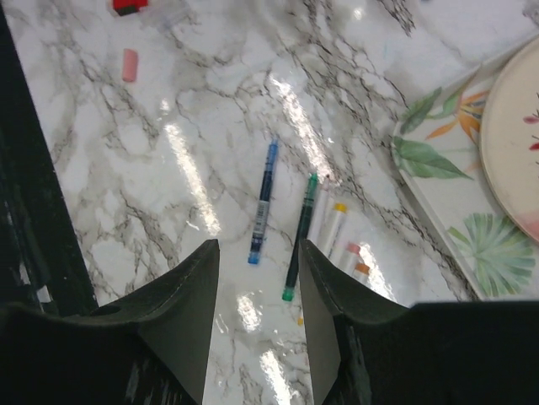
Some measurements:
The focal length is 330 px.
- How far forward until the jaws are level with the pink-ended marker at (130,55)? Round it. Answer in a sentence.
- The approach-axis offset between the TCP and the pink-ended marker at (130,55) is 25 cm.
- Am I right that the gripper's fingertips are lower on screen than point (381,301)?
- Nope.
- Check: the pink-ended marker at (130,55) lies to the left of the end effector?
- yep
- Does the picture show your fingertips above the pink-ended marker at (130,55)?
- Nope.
